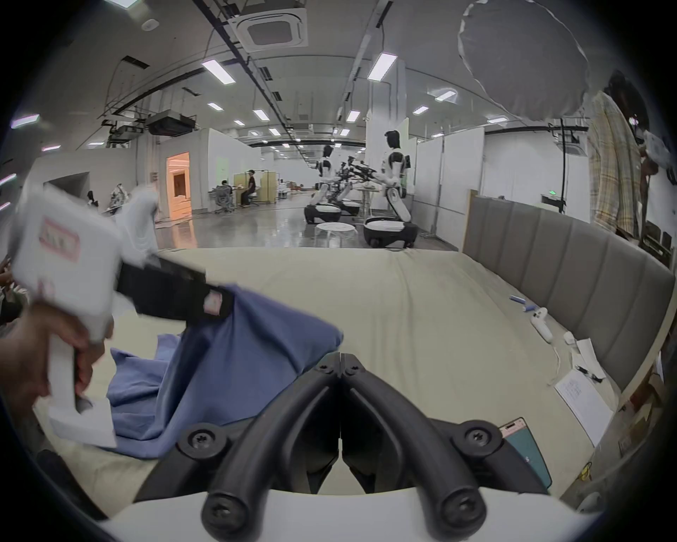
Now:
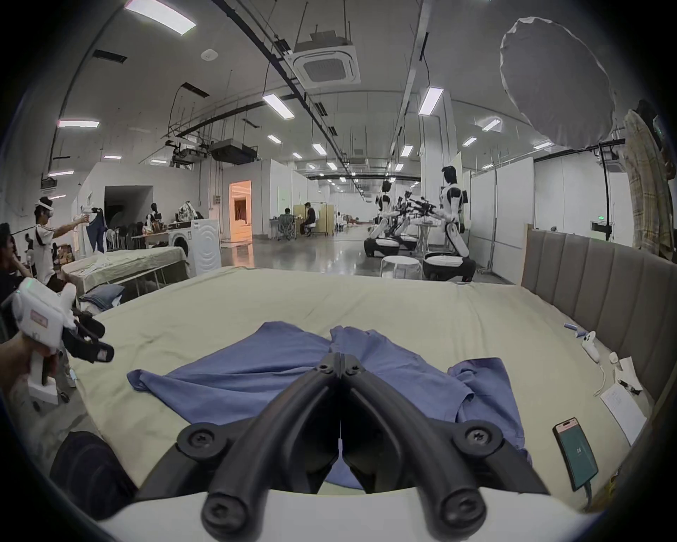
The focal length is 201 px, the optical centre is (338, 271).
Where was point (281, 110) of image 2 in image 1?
[221, 76]
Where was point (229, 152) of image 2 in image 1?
[166, 125]
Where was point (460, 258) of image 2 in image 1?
[402, 223]
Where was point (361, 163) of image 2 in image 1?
[306, 129]
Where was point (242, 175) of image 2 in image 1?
[180, 147]
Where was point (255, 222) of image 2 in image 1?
[194, 196]
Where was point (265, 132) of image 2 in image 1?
[205, 99]
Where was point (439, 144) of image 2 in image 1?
[388, 110]
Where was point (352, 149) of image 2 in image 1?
[297, 114]
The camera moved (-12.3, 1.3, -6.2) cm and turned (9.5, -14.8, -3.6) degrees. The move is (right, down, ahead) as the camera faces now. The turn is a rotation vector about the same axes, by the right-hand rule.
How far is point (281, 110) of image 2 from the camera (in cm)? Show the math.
Same point in image 1: (221, 76)
Lens distortion: too large to triangulate
Depth by eye ~ 357.2 cm
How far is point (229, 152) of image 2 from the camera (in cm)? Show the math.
Same point in image 1: (166, 125)
Lens distortion: too large to triangulate
Depth by eye ~ 544.2 cm
